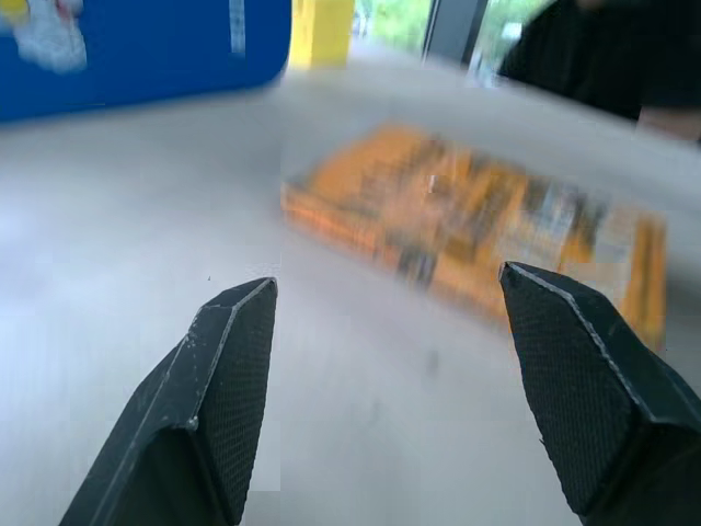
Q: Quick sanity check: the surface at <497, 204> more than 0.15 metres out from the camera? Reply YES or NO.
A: YES
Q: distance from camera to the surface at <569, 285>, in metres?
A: 0.080
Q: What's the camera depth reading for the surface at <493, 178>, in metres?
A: 0.313
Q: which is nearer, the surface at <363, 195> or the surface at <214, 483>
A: surface at <214, 483>
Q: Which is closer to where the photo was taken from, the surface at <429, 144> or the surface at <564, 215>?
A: surface at <564, 215>
